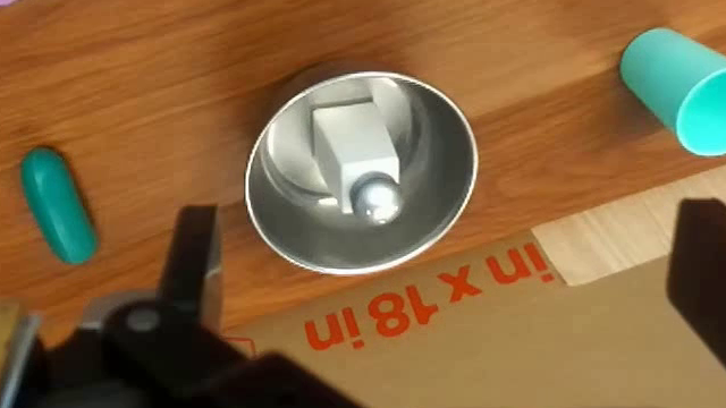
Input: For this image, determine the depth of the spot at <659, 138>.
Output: 20.3 in.
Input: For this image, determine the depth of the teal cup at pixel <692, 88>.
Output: 16.4 in.
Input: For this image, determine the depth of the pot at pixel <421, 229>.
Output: 18.5 in.
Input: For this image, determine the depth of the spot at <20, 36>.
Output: 15.4 in.
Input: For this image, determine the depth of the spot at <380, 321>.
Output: 21.3 in.
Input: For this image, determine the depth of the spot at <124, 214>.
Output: 18.1 in.
